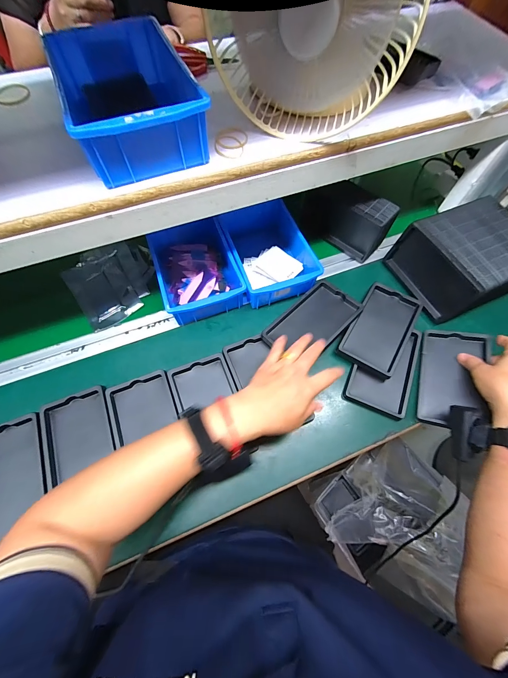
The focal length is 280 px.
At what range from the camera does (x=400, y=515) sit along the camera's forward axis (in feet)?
2.073

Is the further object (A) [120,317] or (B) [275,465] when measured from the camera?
(A) [120,317]

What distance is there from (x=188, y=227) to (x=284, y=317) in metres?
0.267

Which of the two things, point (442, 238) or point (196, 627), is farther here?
point (442, 238)

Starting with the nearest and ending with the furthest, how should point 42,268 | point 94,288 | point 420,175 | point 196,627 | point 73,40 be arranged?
point 196,627, point 73,40, point 94,288, point 420,175, point 42,268

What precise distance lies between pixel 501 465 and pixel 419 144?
433 mm

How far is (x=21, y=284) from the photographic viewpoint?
85.1cm

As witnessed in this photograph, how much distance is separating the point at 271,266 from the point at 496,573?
1.616 ft

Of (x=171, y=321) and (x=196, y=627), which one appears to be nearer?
(x=196, y=627)

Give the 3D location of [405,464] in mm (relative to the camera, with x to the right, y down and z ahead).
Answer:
(390, 323, 714)

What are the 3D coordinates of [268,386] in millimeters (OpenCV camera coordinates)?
(17, 55, 321)

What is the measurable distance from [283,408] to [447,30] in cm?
56.4

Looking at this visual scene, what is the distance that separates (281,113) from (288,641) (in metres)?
0.524

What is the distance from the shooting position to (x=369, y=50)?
0.942 ft

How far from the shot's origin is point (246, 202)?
0.360 meters

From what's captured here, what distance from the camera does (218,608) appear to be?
0.212m

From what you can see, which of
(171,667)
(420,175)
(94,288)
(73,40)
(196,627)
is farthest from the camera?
(420,175)

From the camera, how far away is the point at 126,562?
0.344 metres

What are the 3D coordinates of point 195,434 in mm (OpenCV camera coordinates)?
(-61, 98, 288)

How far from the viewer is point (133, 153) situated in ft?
0.904

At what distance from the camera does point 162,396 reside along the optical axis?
1.375 feet

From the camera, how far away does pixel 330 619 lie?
21.1 cm

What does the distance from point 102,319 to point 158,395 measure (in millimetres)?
183
